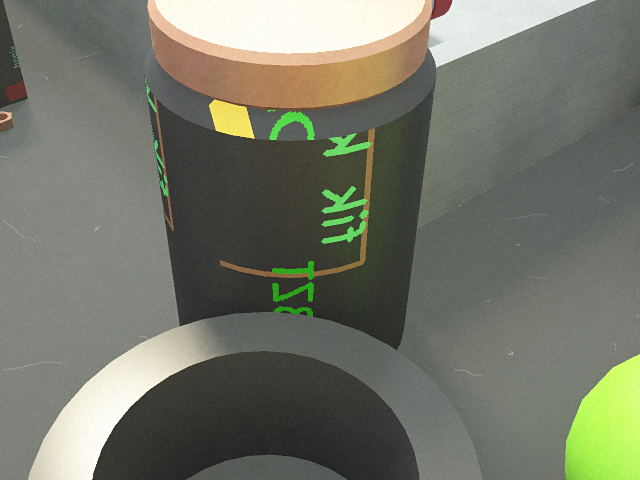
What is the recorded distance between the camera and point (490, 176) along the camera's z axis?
0.345 meters

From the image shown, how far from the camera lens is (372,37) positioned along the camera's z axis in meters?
0.183

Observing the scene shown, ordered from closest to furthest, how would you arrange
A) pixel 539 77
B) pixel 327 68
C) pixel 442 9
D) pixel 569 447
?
1. pixel 327 68
2. pixel 569 447
3. pixel 539 77
4. pixel 442 9

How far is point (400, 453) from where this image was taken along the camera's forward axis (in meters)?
0.200

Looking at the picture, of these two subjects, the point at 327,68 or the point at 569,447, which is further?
the point at 569,447

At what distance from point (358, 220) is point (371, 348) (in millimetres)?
35

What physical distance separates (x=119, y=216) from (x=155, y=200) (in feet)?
0.057

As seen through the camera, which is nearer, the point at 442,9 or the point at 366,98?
the point at 366,98

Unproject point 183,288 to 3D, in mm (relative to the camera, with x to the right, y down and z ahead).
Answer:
(-42, 15, 241)

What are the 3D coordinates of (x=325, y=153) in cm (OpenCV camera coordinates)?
(0.1, -2.1, 18.9)

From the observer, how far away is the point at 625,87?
38.7 cm

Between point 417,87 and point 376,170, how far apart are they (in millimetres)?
24

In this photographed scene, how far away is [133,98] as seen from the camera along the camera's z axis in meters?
0.404

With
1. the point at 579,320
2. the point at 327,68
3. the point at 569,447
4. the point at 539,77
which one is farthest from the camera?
the point at 539,77

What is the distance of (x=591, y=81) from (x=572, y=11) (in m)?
0.052

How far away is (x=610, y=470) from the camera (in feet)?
0.617

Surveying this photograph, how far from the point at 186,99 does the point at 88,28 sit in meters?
0.283

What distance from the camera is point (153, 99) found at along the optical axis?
0.202 meters

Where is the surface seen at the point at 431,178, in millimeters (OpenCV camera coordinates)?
(45, -25, 315)

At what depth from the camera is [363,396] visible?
20.7 cm

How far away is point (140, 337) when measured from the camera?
0.279 meters

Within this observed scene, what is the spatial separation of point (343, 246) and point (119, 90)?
0.792 feet
